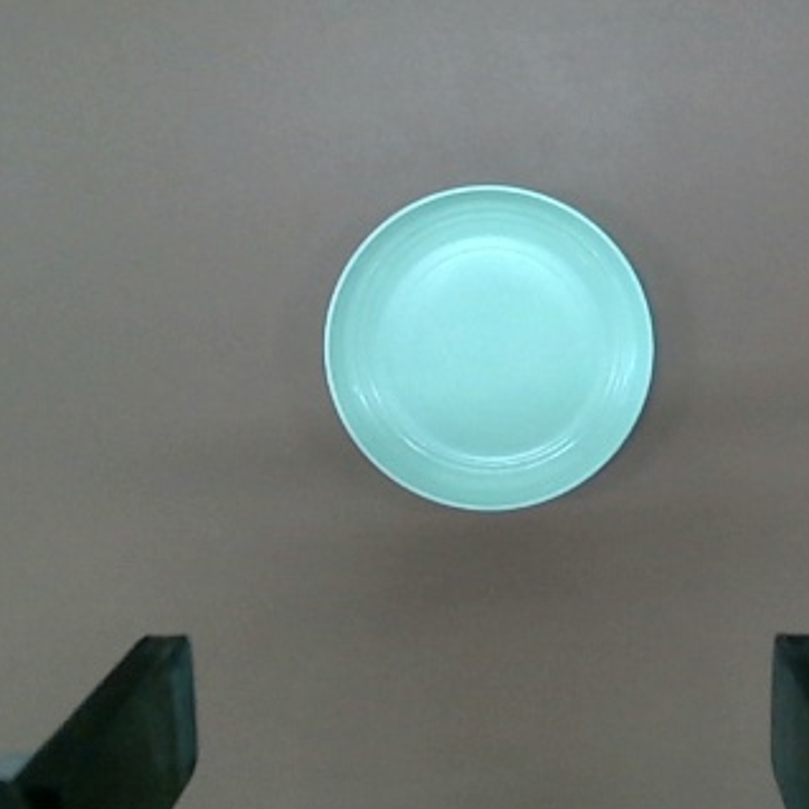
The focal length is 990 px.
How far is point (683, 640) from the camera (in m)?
0.633
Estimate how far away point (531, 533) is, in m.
0.627
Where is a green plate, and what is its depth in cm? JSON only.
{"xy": [485, 323], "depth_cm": 61.1}
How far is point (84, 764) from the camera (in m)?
0.115
